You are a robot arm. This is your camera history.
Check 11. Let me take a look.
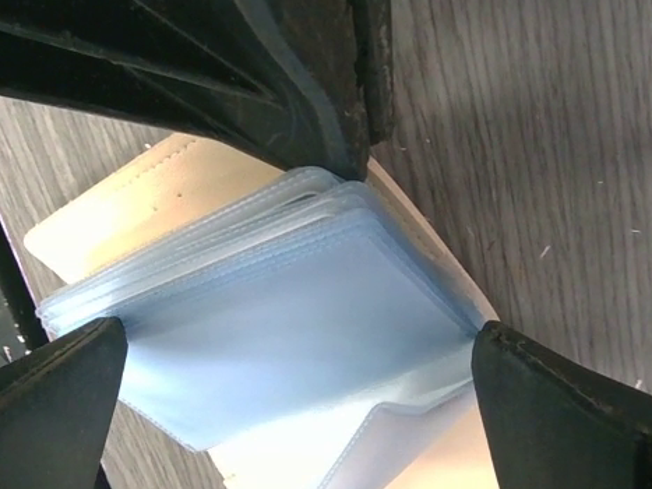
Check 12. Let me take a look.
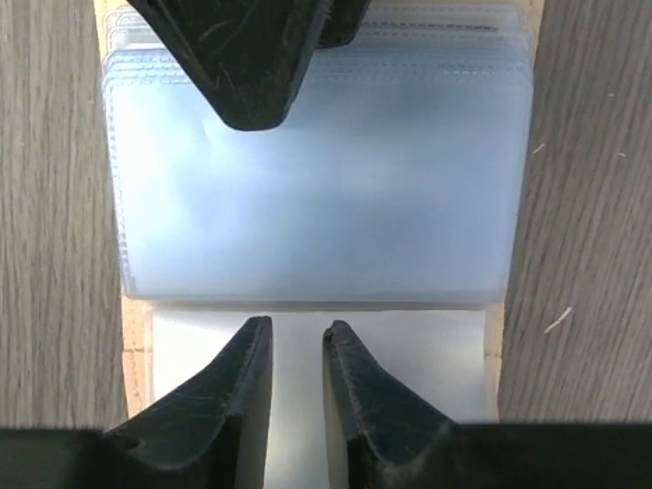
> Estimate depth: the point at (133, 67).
Approximately 12.9 cm.
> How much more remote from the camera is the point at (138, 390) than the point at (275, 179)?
Approximately 3.2 cm.
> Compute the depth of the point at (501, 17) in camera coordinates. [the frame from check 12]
Approximately 14.0 cm.
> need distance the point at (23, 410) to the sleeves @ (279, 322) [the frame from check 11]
Approximately 6.0 cm.
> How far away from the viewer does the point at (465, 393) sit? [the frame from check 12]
Approximately 15.7 cm.
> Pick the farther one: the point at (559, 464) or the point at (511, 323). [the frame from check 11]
The point at (511, 323).
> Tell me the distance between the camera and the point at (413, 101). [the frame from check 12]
Approximately 13.2 cm.
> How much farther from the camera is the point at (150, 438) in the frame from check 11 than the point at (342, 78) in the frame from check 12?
7.4 cm.
